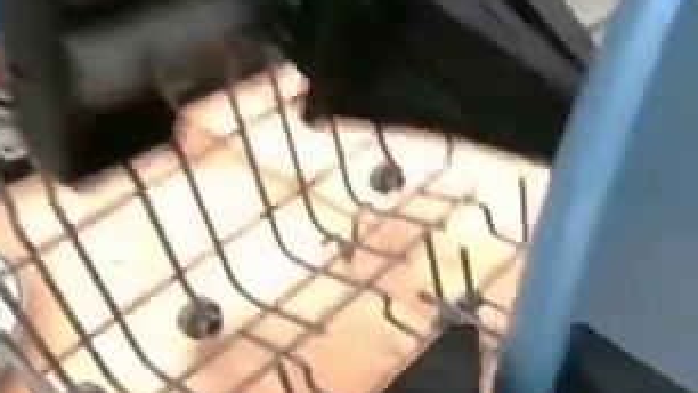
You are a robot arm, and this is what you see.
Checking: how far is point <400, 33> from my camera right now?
0.175 meters
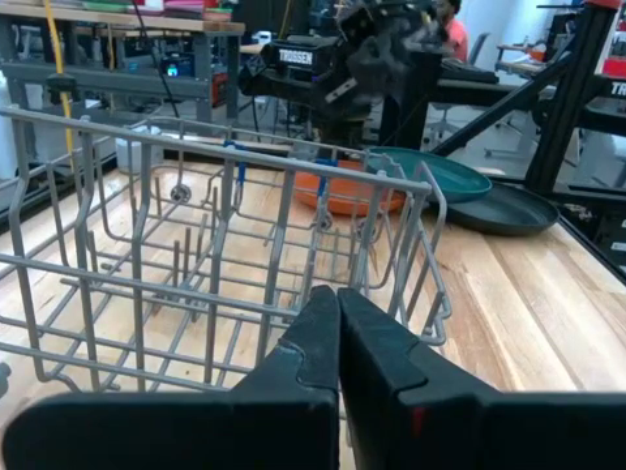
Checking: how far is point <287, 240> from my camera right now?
0.522 meters
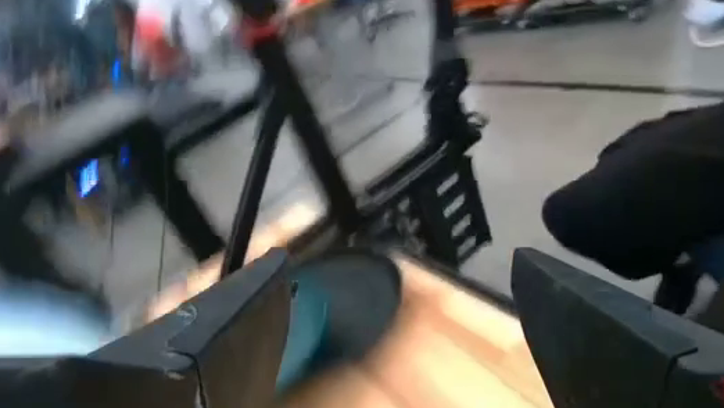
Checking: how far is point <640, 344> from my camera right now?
0.065 meters
